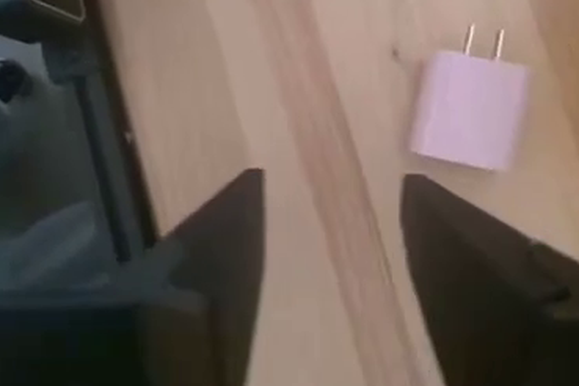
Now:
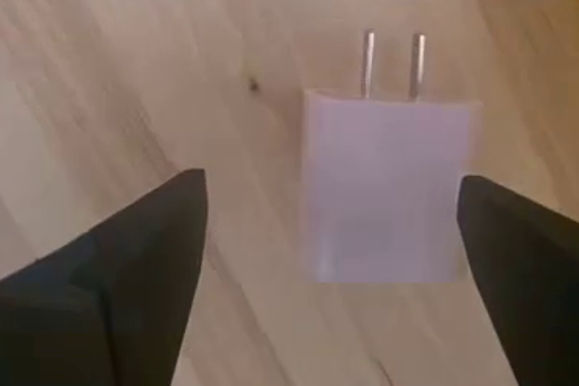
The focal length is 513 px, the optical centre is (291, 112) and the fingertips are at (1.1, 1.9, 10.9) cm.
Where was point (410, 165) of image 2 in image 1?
[487, 95]
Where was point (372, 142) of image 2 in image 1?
[466, 80]
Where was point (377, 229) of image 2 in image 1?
[462, 135]
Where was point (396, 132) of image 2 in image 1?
[481, 75]
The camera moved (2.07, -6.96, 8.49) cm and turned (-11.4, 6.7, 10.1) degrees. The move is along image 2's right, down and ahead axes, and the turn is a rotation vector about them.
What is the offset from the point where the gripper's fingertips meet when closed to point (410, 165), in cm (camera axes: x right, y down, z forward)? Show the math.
Match in image 1: (487, 95)
Lens distortion: small
Without the rotation = (487, 95) rotated by (11.4, -6.7, -10.1) degrees = (411, -36)
Parallax in y = -36 − 165 = -201 px
Pixels from centre = -36 − 112 = -148 px
Depth = (focal length × move down − pixels from centre × move ahead) / parallax = (513 × (-6.96) − (-148) × 8.49) / (-201) = (-3570.48 − (-1256.52)) / (-201) = -2313.96 / (-201) = 11.5 cm
Right of the camera = (x − centre x) × depth / focal length = (410 − 291) × 11.5 / 513 = 2.7 cm
Down from the camera = (y − centre y) × depth / focal length = (165 − 112) × 11.5 / 513 = 1.2 cm
From the fingertips = (right, down, depth) − fingertips = (2.7, 1.2, 11.5) − (1.1, 1.9, 10.9) = (1.6, -0.7, 0.6) cm
Would the fingertips close on that exact spot? maybe
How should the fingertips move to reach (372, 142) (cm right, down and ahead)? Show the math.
Match in image 1: (466, 80)
Lens distortion: small
Without the rotation = (466, 80) rotated by (11.4, -6.7, -10.1) degrees = (389, -48)
Parallax in y = -48 − 142 = -190 px
Pixels from centre = -48 − 112 = -160 px
Depth = (focal length × move down − pixels from centre × move ahead) / parallax = (513 × (-6.96) − (-160) × 8.49) / (-190) = (-3570.48 − (-1358.4)) / (-190) = -2212.08 / (-190) = 11.6 cm
Right of the camera = (x − centre x) × depth / focal length = (372 − 291) × 11.6 / 513 = 1.8 cm
Down from the camera = (y − centre y) × depth / focal length = (142 − 112) × 11.6 / 513 = 0.7 cm
From the fingertips = (right, down, depth) − fingertips = (1.8, 0.7, 11.6) − (1.1, 1.9, 10.9) = (0.7, -1.2, 0.7) cm
Would the fingertips close on that exact spot? maybe
